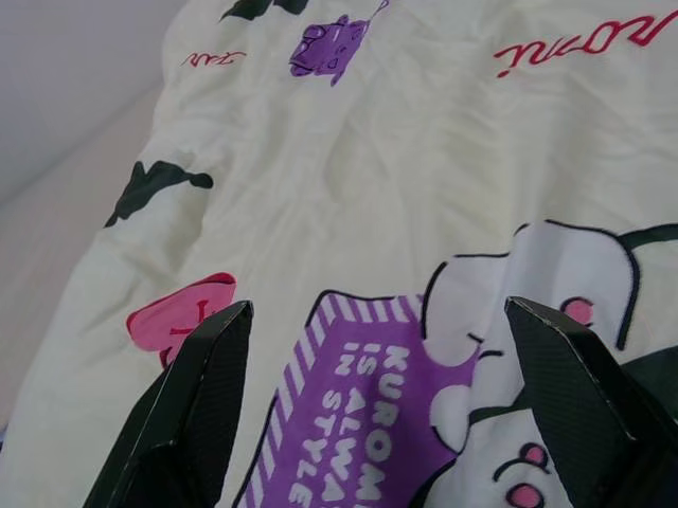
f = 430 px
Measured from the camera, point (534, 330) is 3.9 inches away.
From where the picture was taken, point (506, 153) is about 8.4 inches away.
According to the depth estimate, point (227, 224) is 13.0 inches from the camera.
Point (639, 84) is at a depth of 7.8 inches.
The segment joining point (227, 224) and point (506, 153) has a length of 8.2 inches.
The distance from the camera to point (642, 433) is 2.6 inches.
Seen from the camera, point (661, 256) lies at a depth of 5.7 inches.
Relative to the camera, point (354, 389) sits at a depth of 6.7 inches.
